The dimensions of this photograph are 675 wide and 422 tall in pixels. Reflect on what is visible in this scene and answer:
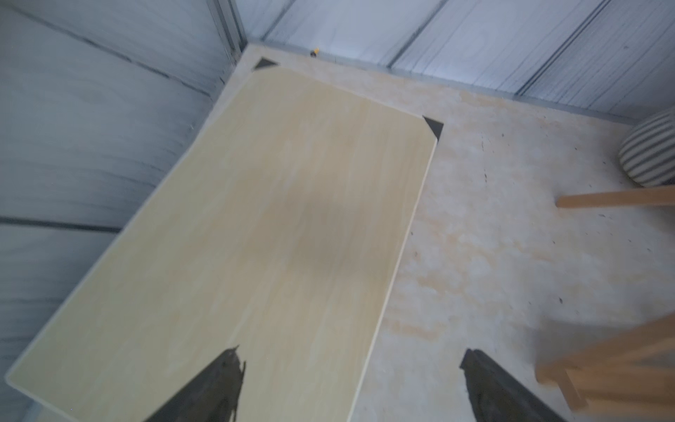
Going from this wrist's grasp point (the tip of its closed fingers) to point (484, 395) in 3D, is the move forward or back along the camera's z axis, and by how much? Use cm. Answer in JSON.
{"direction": "back", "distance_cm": 1.8}

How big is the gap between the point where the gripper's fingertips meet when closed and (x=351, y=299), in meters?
0.151

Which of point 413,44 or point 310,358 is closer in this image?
point 310,358

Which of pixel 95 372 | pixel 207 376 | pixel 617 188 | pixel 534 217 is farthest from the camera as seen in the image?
pixel 617 188

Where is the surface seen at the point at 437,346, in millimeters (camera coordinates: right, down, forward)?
(92, 115, 236)

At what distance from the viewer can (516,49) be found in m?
0.346

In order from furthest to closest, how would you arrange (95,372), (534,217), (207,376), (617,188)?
(617,188), (534,217), (95,372), (207,376)

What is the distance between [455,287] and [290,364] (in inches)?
7.32

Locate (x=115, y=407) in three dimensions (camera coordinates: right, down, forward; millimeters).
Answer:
(-196, 146, 199)

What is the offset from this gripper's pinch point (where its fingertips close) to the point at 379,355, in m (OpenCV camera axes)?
(0.033, 0.070, 0.134)

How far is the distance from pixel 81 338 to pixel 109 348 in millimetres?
28

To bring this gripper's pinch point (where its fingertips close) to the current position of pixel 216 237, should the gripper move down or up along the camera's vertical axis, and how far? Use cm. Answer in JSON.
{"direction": "up", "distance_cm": 3.5}

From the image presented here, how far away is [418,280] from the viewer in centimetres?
25.9

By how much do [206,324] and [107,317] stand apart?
92mm

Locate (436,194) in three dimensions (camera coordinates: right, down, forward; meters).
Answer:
(0.116, -0.035, 0.301)

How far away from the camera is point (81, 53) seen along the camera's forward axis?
238 millimetres

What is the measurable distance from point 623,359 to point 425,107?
0.330m

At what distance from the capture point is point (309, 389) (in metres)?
0.213

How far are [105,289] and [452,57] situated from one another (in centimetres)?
52.1

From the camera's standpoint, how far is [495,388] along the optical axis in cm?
7.2

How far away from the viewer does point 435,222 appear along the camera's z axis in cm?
28.7

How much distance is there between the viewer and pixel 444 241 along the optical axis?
0.278 meters

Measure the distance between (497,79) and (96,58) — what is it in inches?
20.95

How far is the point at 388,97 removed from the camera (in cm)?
36.0

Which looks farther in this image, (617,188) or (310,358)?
(617,188)

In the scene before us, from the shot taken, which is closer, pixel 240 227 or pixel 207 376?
pixel 207 376

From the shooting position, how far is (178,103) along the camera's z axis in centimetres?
34.4
